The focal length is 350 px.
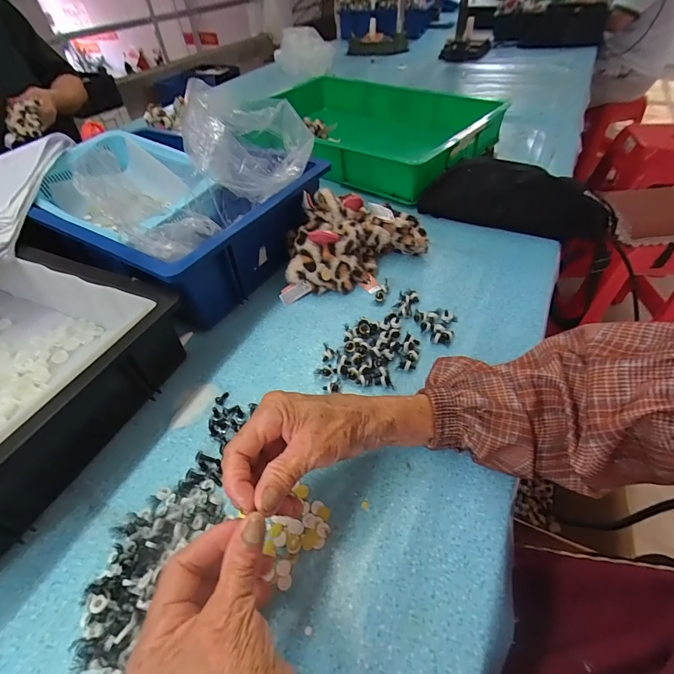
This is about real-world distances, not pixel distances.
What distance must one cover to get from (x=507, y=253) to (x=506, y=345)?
7.77 inches

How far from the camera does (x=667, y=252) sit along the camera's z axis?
991mm

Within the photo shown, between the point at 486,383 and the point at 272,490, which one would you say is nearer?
the point at 272,490

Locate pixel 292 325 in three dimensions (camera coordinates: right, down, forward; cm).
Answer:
(-5.9, -1.5, 45.8)

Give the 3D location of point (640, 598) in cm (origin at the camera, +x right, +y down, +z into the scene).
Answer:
(30.2, 26.0, 34.9)

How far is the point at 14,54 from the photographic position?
3.262 feet

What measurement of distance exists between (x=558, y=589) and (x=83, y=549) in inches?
18.38

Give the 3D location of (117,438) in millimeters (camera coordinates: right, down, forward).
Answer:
(-227, 105, 362)

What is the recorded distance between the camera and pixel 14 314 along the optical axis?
49.5cm

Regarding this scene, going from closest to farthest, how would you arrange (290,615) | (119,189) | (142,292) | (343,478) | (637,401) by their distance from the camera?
(637,401)
(290,615)
(343,478)
(142,292)
(119,189)

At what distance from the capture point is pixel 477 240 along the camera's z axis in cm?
56.6

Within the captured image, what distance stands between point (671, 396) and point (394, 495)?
20.6 cm

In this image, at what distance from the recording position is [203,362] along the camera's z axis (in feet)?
1.393

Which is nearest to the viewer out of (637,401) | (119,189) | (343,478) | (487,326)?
(637,401)

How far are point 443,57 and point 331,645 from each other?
1865 mm

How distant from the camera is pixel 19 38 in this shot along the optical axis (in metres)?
0.973

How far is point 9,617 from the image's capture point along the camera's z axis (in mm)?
268

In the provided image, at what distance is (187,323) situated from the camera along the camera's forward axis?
451 mm

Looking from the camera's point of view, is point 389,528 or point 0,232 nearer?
point 389,528

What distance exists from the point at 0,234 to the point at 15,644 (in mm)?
447

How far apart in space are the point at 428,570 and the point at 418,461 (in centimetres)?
8.3

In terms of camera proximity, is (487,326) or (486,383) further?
(487,326)

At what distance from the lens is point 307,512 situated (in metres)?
0.300
